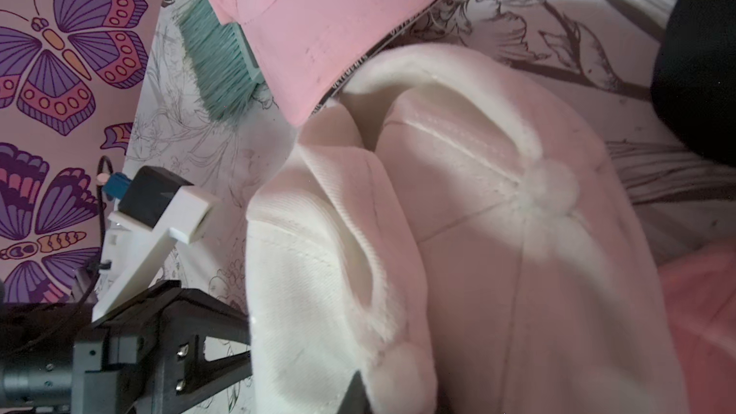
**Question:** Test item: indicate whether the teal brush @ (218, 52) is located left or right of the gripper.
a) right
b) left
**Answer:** b

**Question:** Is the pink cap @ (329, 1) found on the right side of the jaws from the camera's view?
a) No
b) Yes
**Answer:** a

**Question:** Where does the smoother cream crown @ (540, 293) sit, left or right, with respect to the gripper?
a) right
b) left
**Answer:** a

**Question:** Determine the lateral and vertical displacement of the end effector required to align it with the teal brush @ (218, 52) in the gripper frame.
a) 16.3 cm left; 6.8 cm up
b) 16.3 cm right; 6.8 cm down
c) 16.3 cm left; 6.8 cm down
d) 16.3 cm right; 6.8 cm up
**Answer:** a

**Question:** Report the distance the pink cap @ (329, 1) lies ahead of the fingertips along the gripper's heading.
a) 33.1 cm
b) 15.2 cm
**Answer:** b

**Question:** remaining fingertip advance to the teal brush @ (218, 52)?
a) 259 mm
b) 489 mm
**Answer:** a

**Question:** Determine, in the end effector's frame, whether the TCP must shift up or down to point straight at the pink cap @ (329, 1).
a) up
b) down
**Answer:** a

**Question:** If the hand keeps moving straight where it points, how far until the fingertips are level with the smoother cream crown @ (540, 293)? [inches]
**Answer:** 0.3 in

